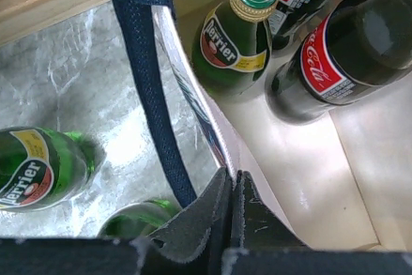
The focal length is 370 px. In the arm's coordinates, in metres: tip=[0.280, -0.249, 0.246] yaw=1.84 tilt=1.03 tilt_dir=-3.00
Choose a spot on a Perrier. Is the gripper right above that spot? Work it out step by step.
Perrier: at (234, 38)
Where the gripper would land: (201, 181)
Error right in the image ≈ 0.012 m
Error up in the image ≈ 0.094 m
Image right, in the arm's axes = (cos(yaw), sin(yaw)) = (cos(1.84), sin(1.84)) = (-0.266, 0.964)
Image up, in the arm's axes = (-sin(yaw), cos(yaw)) = (-0.964, -0.266)
Move = error right × image right + error up × image up = 0.012 × (-0.266, 0.964) + 0.094 × (-0.964, -0.266) = (-0.094, -0.013) m
New position = tip + move = (0.280, -0.249) + (-0.094, -0.013) = (0.186, -0.262) m
Distance to move = √((-0.094)² + (-0.013)²) = 0.095 m
Lined up (within 0.02 m)? 0.095 ≥ 0.02, so no
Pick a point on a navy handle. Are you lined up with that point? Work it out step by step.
Navy handle: at (141, 21)
Where the gripper would land: (201, 181)
Error right in the image ≈ -0.039 m
Error up in the image ≈ 0.058 m
Image right, in the arm's axes = (cos(yaw), sin(yaw)) = (cos(1.84), sin(1.84)) = (-0.266, 0.964)
Image up, in the arm's axes = (-sin(yaw), cos(yaw)) = (-0.964, -0.266)
Move = error right × image right + error up × image up = -0.039 × (-0.266, 0.964) + 0.058 × (-0.964, -0.266) = (-0.046, -0.053) m
New position = tip + move = (0.280, -0.249) + (-0.046, -0.053) = (0.234, -0.302) m
Distance to move = √((-0.046)² + (-0.053)²) = 0.070 m
Lined up (within 0.02 m)? 0.070 ≥ 0.02, so no
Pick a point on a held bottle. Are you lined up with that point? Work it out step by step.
Held bottle: at (351, 48)
Where the gripper would land: (201, 181)
Error right in the image ≈ 0.070 m
Error up in the image ≈ 0.074 m
Image right, in the arm's axes = (cos(yaw), sin(yaw)) = (cos(1.84), sin(1.84)) = (-0.266, 0.964)
Image up, in the arm's axes = (-sin(yaw), cos(yaw)) = (-0.964, -0.266)
Move = error right × image right + error up × image up = 0.070 × (-0.266, 0.964) + 0.074 × (-0.964, -0.266) = (-0.090, 0.048) m
New position = tip + move = (0.280, -0.249) + (-0.090, 0.048) = (0.190, -0.201) m
Distance to move = √((-0.090)² + 0.048²) = 0.102 m
Lined up (within 0.02 m)? 0.102 ≥ 0.02, so no
